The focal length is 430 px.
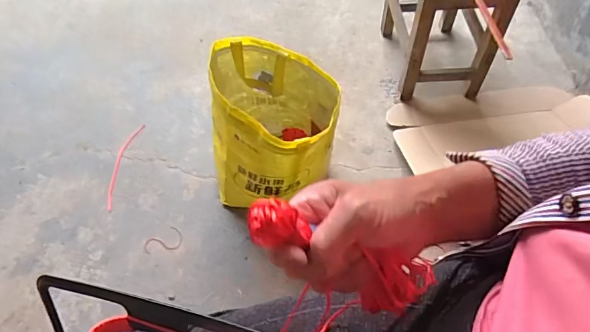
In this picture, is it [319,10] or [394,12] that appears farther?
[319,10]

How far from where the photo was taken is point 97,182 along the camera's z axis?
922mm

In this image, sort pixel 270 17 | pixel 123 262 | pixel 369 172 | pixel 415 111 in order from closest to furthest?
1. pixel 123 262
2. pixel 369 172
3. pixel 415 111
4. pixel 270 17

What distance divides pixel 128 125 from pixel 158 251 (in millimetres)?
341

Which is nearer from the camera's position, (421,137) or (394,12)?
(421,137)

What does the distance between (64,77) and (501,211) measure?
1.107 meters

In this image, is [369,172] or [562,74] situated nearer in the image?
[369,172]

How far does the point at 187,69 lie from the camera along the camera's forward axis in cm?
114.2

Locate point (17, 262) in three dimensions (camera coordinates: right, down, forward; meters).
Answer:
(-0.538, 0.187, 0.814)

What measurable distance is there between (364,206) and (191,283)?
0.593 metres

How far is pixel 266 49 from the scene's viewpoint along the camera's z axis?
2.703 feet

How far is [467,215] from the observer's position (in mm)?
339

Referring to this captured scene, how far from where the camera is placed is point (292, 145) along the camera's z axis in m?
0.670

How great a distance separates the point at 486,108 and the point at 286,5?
24.72 inches

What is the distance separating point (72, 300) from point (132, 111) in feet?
1.492

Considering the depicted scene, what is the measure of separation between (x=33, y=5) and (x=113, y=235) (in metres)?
0.875

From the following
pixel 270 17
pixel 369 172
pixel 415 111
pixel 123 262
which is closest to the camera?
pixel 123 262

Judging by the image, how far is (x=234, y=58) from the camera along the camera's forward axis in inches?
33.04

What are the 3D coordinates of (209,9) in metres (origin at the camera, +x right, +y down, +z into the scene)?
(-0.254, -0.465, 1.263)

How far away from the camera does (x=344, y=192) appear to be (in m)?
0.310

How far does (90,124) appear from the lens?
3.311ft

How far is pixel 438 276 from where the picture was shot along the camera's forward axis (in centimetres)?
40.6

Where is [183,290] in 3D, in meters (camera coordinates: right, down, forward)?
(-0.206, 0.229, 0.787)
